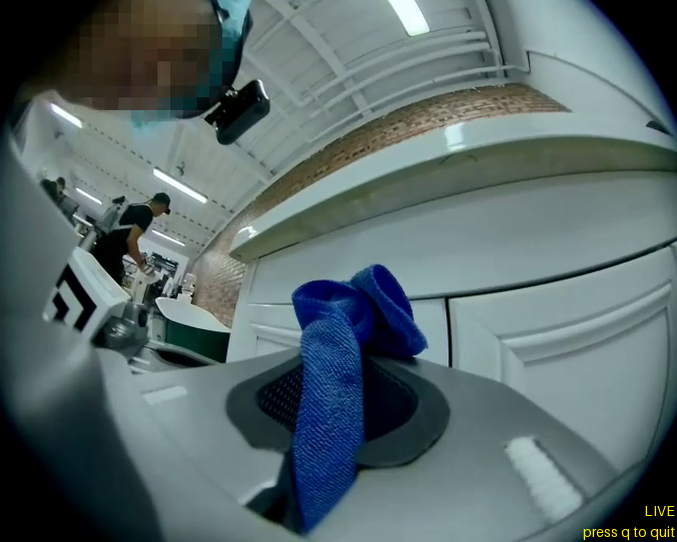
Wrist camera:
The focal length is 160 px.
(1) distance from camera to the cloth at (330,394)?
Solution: 67 mm
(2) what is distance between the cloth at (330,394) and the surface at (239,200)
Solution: 3915 mm
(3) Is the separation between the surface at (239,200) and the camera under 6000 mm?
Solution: yes
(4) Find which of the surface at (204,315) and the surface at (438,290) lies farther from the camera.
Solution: the surface at (204,315)
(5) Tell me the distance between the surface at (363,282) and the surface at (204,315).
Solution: 2111 mm
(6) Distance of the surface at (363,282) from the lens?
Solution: 96 mm
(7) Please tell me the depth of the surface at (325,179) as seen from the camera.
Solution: 178 mm
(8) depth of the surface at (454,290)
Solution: 104 mm
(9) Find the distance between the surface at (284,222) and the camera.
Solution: 198 mm
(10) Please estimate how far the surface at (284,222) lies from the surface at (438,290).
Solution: 188 mm
